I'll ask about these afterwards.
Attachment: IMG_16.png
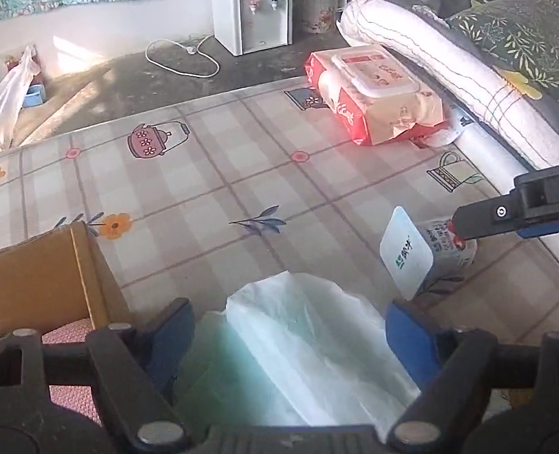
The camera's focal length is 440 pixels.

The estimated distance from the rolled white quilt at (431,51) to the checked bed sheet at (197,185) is 33.3 centimetres.
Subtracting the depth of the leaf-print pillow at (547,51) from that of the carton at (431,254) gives -15.5 centimetres.
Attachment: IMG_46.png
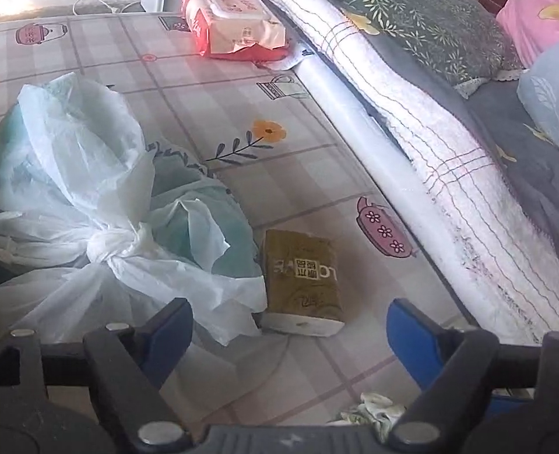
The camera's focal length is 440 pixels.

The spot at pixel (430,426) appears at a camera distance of 6.2 centimetres.
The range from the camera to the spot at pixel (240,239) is 24.8 centimetres.
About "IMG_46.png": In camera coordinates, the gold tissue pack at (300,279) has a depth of 29.4 centimetres.
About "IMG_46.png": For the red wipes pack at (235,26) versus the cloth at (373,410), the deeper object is the red wipes pack.
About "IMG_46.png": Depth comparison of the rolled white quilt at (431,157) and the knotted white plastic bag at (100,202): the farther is the rolled white quilt.
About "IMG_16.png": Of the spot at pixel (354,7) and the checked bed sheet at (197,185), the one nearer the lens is the checked bed sheet at (197,185).
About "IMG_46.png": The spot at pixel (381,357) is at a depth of 29.9 centimetres.
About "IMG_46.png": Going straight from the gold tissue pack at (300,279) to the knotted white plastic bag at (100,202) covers 14.7 centimetres.
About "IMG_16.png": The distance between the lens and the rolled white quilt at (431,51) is 49.4 centimetres.
